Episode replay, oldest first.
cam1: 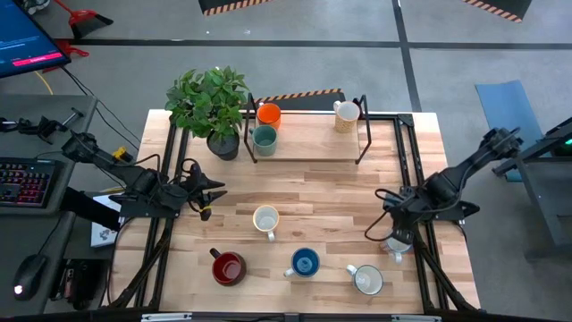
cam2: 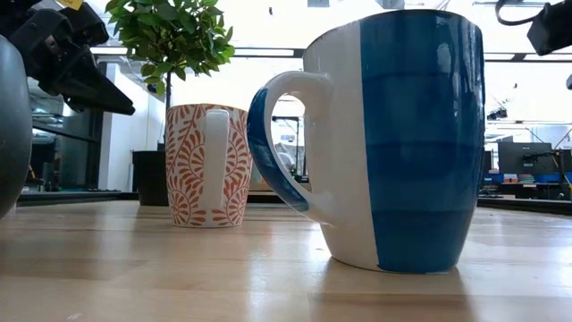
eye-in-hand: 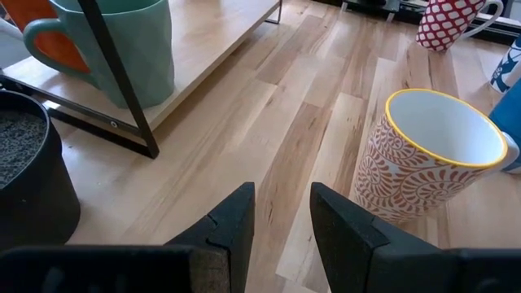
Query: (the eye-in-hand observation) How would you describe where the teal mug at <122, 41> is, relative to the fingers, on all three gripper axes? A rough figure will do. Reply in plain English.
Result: Travel 123 millimetres left, 65 millimetres up and 131 millimetres forward.
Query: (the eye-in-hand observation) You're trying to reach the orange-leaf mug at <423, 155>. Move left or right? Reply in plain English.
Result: Pretty sure it's right.
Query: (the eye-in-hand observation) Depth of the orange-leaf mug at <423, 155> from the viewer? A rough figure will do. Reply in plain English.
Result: That's 177 millimetres.
